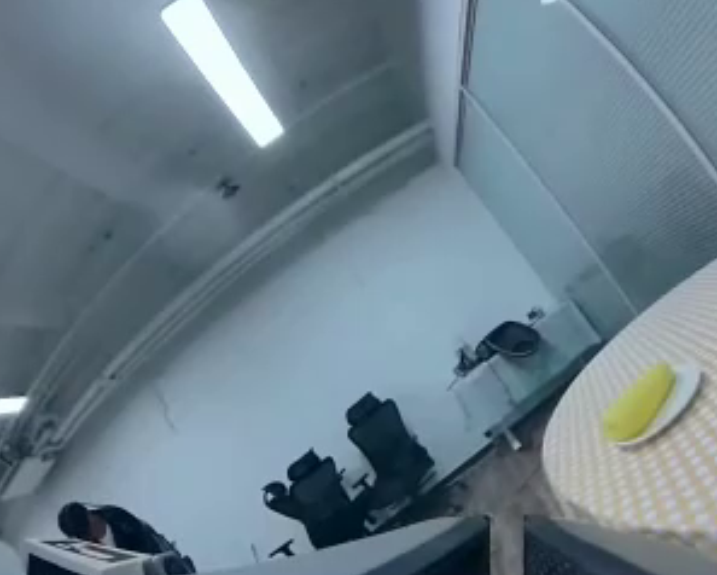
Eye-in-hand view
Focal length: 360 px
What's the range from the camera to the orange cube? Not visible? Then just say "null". null
What depth does the camera see the point at (x=638, y=71) at? 37.2 in
Estimate the depth separation of the plate near (x=684, y=392) relative to the point at (x=679, y=455). Not visible? Then just say "null". 3.2 in
Where along the depth axis is the point at (x=341, y=409), counting from the camera? 128.3 in
